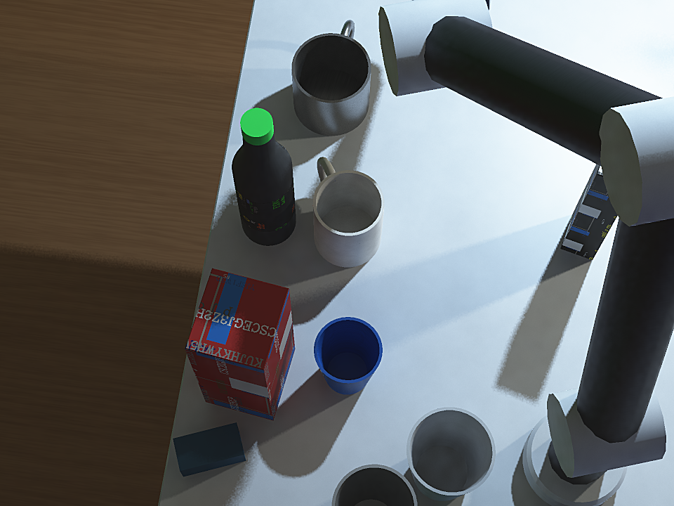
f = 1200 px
Q1. Work out how far pixel 253,122 is from the camera's viewpoint. Measure in metres. No need to be exact. Format: JSON
A1. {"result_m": 1.1}

Q2. Range to the cup located at 450,453 in metres? No need to be exact. Format: JSON
A2. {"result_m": 1.2}

Q3. dist the box located at 242,343 to the mug located at 347,213 in metres? No need to be exact. Format: JSON
A3. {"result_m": 0.3}

Q4. Tell me how far into the scene the box located at 242,343 sits, measured from the camera. Measure in metres. No need to be exact. Format: JSON
A4. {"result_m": 1.1}

Q5. Tell me the distance from the camera to the mug located at 347,213. Measure in metres. No need to be exact. Format: JSON
A5. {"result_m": 1.3}

